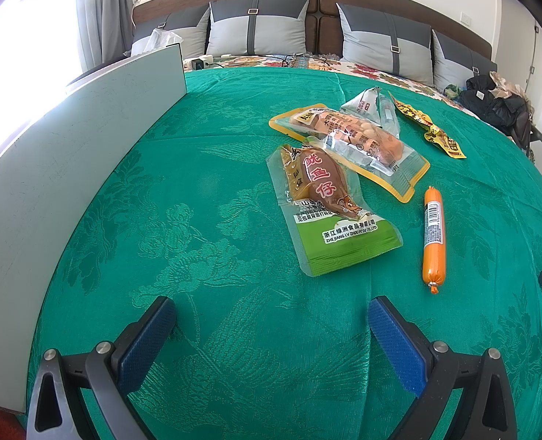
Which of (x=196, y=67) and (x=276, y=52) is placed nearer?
(x=196, y=67)

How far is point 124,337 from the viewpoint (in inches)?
2.59

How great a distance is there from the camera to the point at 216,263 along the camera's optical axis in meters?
0.128

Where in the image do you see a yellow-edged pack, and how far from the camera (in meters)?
[356,142], 0.181 meters

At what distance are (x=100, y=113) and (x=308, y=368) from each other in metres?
0.265

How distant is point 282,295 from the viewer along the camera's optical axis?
0.377ft

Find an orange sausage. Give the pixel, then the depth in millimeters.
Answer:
(434, 234), 124 millimeters

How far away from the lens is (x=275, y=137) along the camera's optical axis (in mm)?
220

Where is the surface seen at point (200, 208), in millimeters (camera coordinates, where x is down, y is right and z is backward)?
(-9, -50, -156)

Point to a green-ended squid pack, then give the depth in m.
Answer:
(326, 204), 0.140 m

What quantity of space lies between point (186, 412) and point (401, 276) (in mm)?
142

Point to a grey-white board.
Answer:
[47,171]

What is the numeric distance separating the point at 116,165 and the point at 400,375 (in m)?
0.285

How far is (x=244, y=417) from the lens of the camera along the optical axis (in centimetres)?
7.3

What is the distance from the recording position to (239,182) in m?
0.174

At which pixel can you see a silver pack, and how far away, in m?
[368, 105], 0.242 m

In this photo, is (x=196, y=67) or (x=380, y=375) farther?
(x=196, y=67)

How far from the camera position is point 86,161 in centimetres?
15.2

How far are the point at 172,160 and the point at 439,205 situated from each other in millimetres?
235

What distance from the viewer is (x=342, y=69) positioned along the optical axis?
0.803 m

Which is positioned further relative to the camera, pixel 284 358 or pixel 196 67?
pixel 196 67

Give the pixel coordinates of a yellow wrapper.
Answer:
(429, 129)

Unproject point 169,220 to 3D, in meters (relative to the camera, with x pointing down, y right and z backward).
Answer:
(0.000, -0.072, -0.149)
